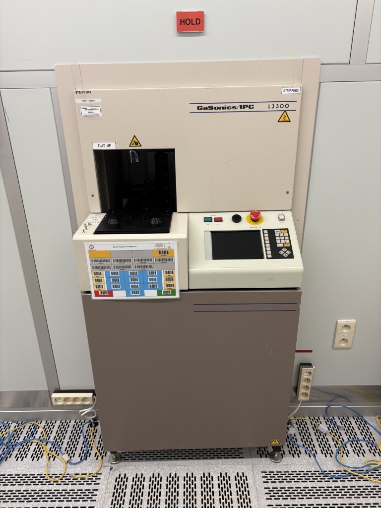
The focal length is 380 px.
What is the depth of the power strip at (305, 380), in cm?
178.9
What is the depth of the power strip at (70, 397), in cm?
182.1
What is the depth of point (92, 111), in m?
1.302
